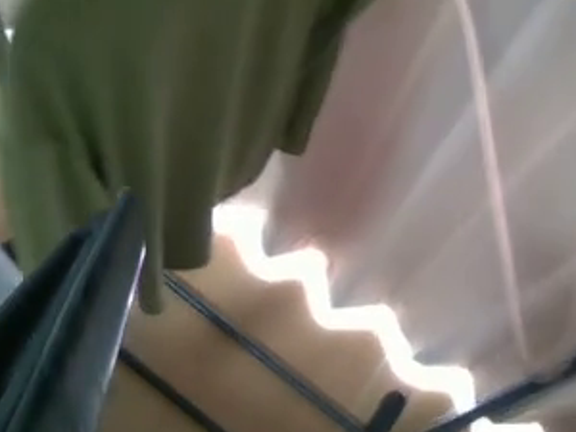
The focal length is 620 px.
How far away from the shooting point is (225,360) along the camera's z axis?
3.625ft

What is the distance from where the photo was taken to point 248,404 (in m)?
1.081

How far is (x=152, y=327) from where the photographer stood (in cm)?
110.9

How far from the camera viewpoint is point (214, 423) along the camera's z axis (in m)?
1.056

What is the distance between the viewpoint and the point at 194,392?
1071 mm

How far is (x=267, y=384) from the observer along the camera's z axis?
1099 mm

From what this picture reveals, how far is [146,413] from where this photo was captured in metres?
1.040
